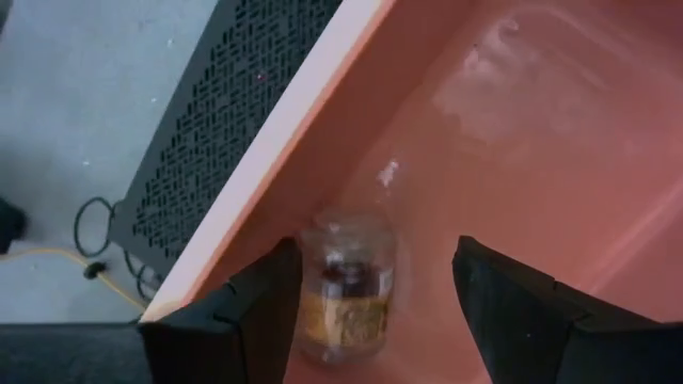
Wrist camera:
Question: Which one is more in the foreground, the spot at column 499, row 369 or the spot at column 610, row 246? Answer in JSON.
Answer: {"estimate": "spot at column 499, row 369"}

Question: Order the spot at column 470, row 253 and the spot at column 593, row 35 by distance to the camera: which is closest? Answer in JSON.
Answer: {"estimate": "spot at column 470, row 253"}

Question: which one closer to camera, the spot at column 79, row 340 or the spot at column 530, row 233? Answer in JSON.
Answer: {"estimate": "spot at column 79, row 340"}

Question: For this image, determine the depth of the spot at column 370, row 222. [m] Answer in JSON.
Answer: {"estimate_m": 0.174}

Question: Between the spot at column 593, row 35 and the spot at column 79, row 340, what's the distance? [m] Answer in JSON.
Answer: {"estimate_m": 0.191}

